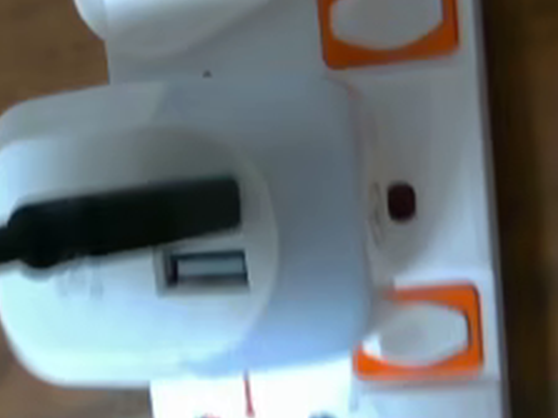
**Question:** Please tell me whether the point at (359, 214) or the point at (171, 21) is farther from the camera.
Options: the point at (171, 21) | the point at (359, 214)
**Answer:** the point at (171, 21)

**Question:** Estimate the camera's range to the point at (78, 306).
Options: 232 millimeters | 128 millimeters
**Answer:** 128 millimeters

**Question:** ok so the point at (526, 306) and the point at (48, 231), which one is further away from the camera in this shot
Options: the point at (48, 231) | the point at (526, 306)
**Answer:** the point at (526, 306)

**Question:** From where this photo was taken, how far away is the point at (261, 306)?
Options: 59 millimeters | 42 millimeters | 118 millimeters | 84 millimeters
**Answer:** 118 millimeters

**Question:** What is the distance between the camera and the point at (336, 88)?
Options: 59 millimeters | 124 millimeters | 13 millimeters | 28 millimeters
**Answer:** 124 millimeters

